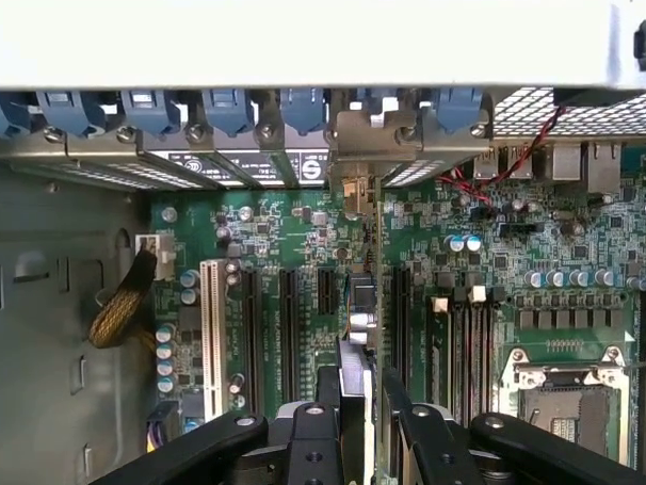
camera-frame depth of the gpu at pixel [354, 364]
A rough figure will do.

Approximately 14 centimetres

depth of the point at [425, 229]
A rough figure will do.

Approximately 23 centimetres

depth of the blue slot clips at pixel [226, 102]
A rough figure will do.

Approximately 11 centimetres

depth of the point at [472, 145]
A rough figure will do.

Approximately 12 centimetres

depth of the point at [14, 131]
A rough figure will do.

Approximately 12 centimetres

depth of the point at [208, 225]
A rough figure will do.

Approximately 23 centimetres

